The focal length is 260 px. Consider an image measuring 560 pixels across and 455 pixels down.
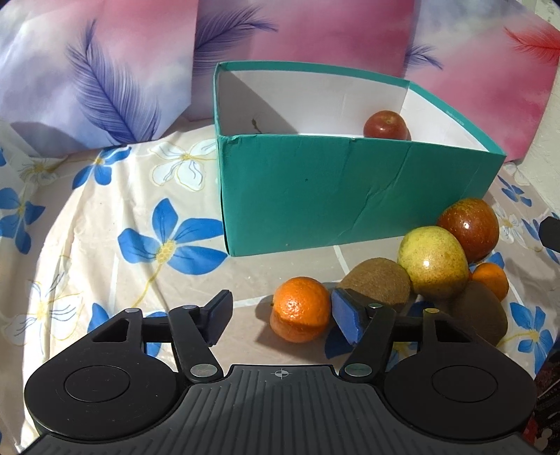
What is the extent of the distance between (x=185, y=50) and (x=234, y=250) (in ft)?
0.912

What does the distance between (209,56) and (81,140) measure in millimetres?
225

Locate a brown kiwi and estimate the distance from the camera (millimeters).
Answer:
(380, 284), 166 millimeters

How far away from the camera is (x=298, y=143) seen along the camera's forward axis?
0.143m

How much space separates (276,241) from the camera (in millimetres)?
210

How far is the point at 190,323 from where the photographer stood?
3.31 inches

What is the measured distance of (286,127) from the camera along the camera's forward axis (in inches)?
13.94

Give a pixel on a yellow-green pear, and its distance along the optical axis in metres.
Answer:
(433, 261), 0.172 metres

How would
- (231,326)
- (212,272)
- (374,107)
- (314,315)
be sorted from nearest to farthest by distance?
(314,315), (231,326), (212,272), (374,107)

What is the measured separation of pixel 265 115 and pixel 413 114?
0.738 feet

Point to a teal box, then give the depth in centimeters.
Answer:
(350,196), 18.5 centimeters

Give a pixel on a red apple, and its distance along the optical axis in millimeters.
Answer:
(386,124), 326 millimeters

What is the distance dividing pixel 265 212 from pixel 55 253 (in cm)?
22.0

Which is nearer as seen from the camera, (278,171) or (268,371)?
(268,371)

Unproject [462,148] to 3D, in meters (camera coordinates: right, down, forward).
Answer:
(0.150, -0.068, 0.169)

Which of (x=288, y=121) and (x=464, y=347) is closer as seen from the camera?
(x=464, y=347)

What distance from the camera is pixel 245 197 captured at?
169 mm

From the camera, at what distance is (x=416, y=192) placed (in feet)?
0.646

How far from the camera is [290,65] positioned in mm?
285

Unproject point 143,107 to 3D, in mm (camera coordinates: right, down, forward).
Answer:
(-188, -169, 296)

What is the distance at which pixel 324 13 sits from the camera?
0.311 metres
